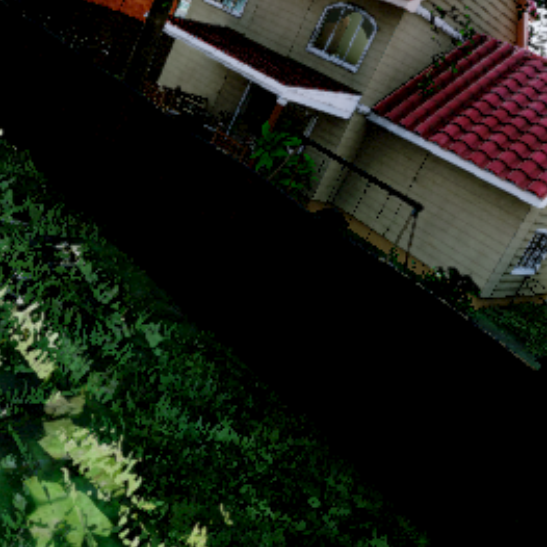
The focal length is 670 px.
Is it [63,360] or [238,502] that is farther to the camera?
[63,360]

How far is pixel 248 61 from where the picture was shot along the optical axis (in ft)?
54.7

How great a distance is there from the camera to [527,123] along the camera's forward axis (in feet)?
57.0

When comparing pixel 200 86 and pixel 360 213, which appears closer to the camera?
pixel 360 213

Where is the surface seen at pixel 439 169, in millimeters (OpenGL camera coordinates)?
(4393, 2865, -17768)

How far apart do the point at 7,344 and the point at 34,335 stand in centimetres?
33

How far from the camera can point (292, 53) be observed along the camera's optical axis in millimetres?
19294

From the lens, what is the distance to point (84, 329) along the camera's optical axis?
8.07 meters

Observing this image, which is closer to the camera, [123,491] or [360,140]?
[123,491]

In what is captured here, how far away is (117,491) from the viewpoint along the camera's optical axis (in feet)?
20.7

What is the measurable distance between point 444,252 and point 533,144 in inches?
138

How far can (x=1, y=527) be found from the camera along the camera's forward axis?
5.38 metres

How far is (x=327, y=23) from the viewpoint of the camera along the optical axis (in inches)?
817

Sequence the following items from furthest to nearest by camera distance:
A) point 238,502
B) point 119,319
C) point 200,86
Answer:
point 200,86 → point 119,319 → point 238,502

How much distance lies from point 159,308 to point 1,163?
4.90 m

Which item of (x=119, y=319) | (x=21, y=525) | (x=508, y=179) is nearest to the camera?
(x=21, y=525)

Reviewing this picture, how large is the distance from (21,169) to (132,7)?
814 inches

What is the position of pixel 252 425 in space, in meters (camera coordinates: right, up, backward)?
(-0.26, -1.68, -7.96)

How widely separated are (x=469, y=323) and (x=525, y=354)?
9.27m

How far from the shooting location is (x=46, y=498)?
5.84 meters

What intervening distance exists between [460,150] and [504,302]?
4.74 meters

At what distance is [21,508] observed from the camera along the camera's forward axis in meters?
5.58

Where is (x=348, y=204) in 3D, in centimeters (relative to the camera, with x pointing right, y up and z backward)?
(215, 211, -1947)
